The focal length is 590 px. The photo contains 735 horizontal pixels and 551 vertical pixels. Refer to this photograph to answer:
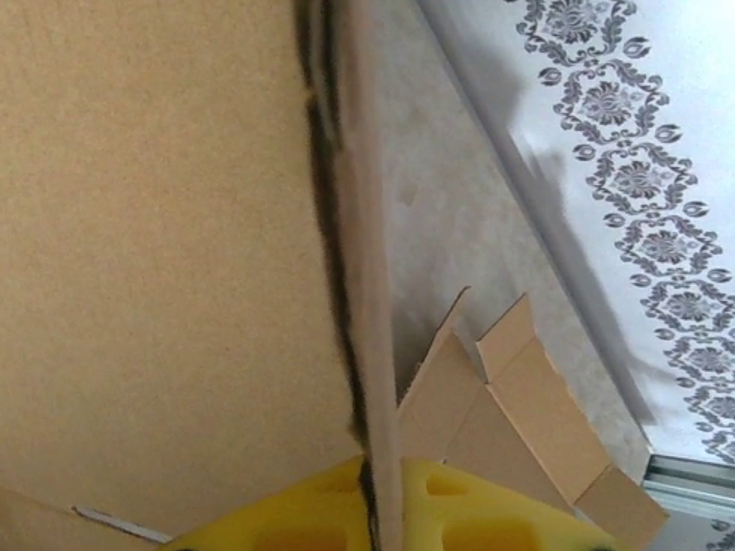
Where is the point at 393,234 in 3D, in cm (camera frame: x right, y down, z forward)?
(1.5, -2.3, 33.3)

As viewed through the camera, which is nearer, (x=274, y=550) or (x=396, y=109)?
(x=274, y=550)

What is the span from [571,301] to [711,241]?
118 millimetres

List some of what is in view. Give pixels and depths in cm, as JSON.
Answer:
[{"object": "paper box", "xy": [97, 197], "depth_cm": 10.6}, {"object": "patterned wall", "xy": [654, 122], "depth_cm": 35.8}, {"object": "flat cardboard sheet", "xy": [503, 408], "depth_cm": 39.0}]

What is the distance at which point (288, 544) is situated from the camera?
7.1 centimetres

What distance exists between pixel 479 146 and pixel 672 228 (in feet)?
0.484

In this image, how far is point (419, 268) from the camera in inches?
13.55

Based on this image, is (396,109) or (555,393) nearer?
(396,109)

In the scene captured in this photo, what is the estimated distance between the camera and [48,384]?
13.2 cm

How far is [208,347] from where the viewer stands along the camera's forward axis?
0.113m

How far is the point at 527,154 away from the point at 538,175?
0.75 inches

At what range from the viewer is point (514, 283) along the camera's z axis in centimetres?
40.7

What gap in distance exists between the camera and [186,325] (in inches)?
4.44

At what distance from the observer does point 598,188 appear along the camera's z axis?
0.412 metres

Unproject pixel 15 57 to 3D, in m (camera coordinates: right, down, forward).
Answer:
(-0.058, -0.036, 0.098)

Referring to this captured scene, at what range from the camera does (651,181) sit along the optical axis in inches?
15.22

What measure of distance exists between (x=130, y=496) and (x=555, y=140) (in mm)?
353

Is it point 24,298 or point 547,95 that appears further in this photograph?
point 547,95
